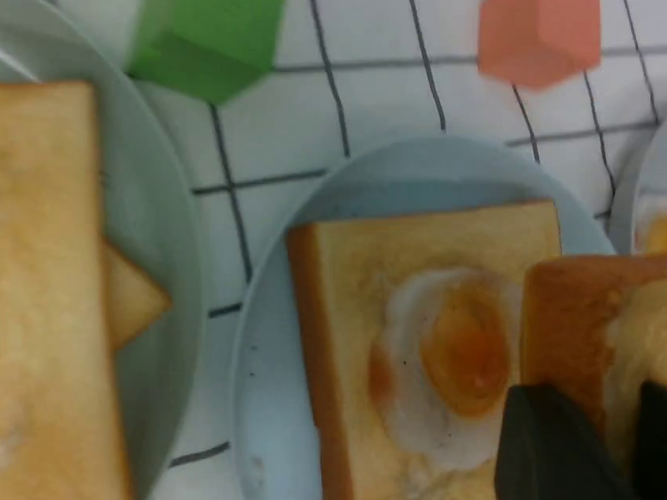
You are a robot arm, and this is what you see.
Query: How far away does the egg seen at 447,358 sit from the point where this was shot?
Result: about 0.242 m
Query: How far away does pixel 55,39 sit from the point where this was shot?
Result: about 0.199 m
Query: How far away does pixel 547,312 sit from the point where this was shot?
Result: about 0.111 m
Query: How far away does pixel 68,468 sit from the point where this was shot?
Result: about 0.157 m
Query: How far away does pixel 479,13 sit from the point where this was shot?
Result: about 0.316 m
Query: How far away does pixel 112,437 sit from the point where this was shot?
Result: about 0.164 m
